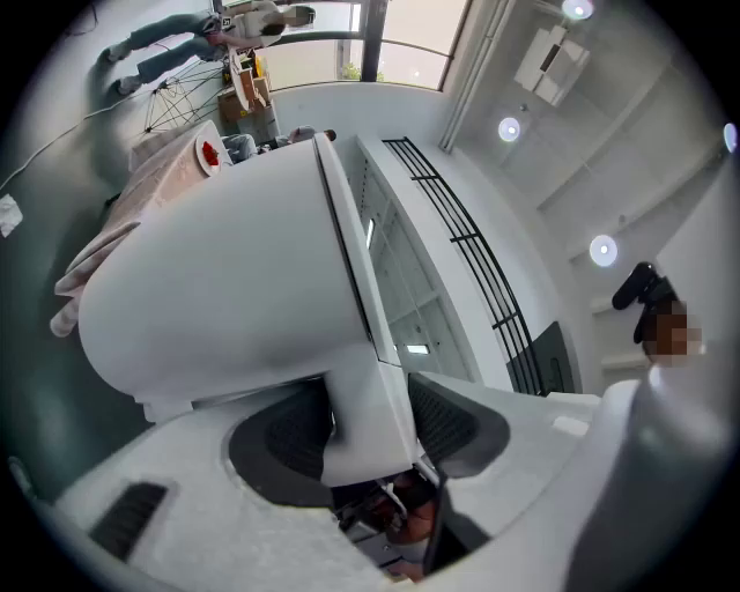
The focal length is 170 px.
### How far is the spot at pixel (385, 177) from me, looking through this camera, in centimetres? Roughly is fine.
about 278 centimetres

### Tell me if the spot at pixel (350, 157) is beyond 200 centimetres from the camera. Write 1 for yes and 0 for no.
1

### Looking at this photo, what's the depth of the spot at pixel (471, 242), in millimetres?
about 2762 millimetres

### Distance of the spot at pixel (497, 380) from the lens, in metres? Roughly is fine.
about 1.95 metres

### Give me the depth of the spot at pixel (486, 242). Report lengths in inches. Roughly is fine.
about 109 inches

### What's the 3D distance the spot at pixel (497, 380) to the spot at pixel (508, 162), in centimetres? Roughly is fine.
about 525 centimetres

